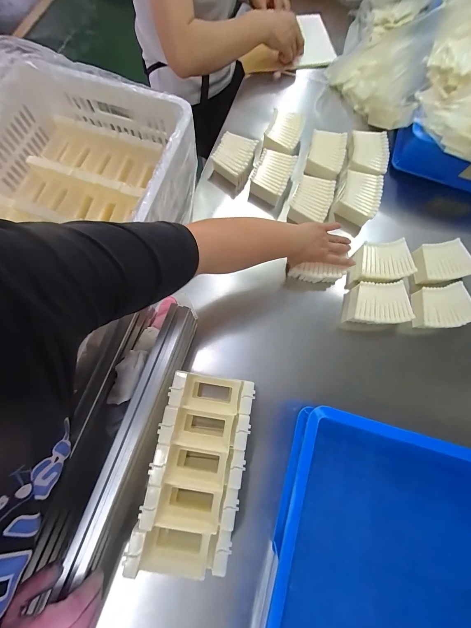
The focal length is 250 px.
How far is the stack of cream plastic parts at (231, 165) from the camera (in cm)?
58.3
